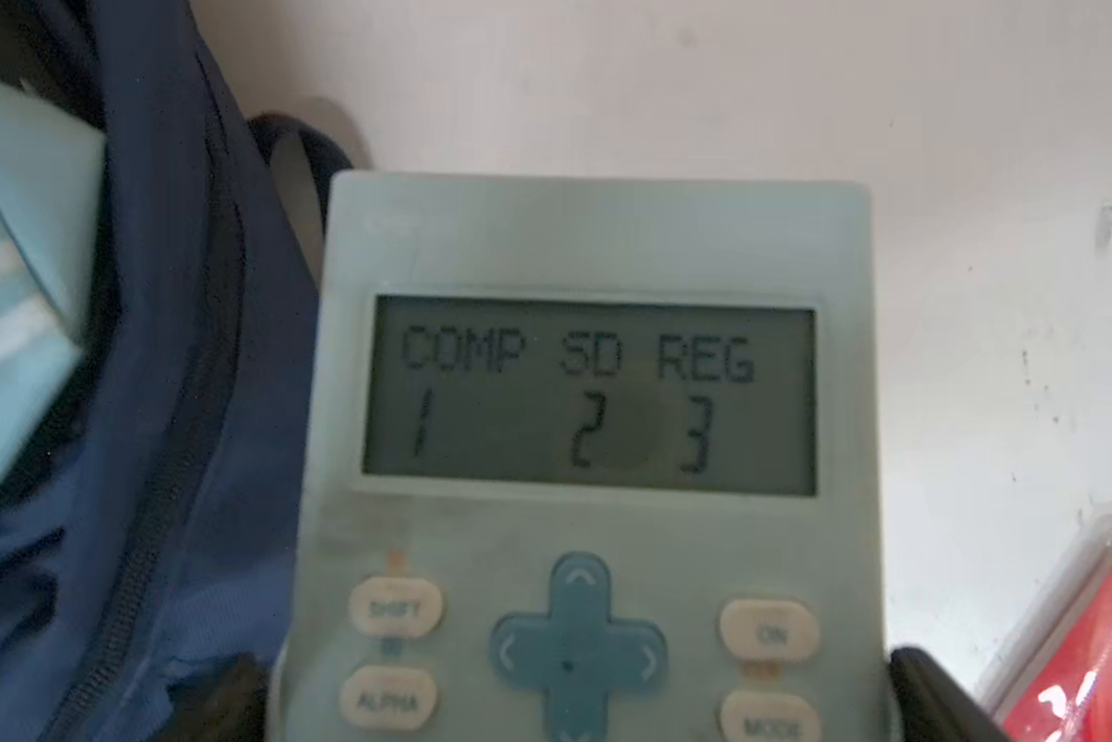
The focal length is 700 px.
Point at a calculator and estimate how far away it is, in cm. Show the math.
Pixel: (585, 737)
Edge pixels: (298, 554), (881, 554)
Size in pixels = 881 - 298 = 583 px
True size: about 6.7 cm
Distance from the camera = focal length * true size / size in pixels = 700 * 6.7 / 583 = 8.0 cm
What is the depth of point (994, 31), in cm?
21.9
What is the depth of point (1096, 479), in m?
0.207
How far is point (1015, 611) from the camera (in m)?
0.209
